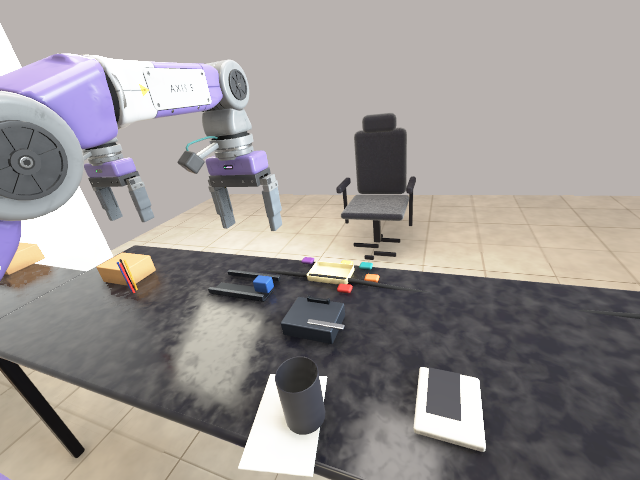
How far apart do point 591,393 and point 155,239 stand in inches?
157.67

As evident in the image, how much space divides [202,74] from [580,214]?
3725 mm

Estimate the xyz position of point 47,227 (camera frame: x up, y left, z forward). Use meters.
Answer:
(0.098, 2.139, 2.374)

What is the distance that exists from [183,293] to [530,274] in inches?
91.30

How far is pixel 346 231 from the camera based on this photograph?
127.76 inches

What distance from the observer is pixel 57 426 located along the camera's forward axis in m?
1.31

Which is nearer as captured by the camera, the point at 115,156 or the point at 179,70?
the point at 179,70

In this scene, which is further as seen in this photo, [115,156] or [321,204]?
[321,204]

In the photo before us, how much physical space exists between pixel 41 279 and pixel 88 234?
142.8cm

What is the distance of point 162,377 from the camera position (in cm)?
82.2

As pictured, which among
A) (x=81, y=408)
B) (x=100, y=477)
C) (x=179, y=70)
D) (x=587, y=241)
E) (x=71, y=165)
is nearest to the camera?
(x=71, y=165)

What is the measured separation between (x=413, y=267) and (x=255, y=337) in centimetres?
183.5

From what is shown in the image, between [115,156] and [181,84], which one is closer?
[181,84]

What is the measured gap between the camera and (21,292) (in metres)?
1.35

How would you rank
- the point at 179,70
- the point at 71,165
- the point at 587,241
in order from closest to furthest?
the point at 71,165 → the point at 179,70 → the point at 587,241

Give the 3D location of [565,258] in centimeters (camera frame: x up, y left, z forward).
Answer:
(-14.3, -190.0, 234.0)

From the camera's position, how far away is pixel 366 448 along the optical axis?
601 millimetres

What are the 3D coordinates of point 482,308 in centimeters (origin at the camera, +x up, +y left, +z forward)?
(-20.7, -49.1, 91.3)

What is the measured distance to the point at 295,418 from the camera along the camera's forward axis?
2.009ft

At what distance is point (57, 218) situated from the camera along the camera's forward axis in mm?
2432

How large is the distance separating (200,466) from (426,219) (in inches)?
112.13

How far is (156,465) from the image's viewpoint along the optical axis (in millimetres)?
1331

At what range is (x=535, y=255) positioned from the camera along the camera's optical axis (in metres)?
2.42
